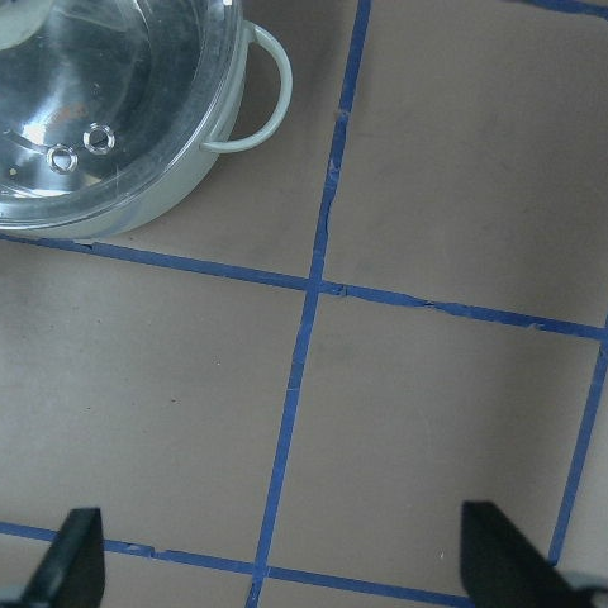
Query: does the lid fall within 10 centimeters of gripper tips
Write 1 for yes and 0 for no.
Result: 0
